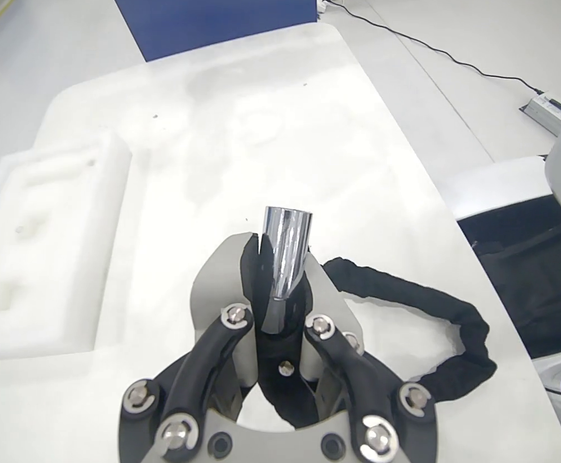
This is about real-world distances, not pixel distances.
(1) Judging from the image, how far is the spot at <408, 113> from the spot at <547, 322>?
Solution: I'd say 1.077 m.
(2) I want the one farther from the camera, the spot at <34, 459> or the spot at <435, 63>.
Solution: Probably the spot at <435, 63>.
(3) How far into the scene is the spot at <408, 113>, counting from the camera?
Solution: Looks like 1.282 m.
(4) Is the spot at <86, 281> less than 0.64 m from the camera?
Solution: yep
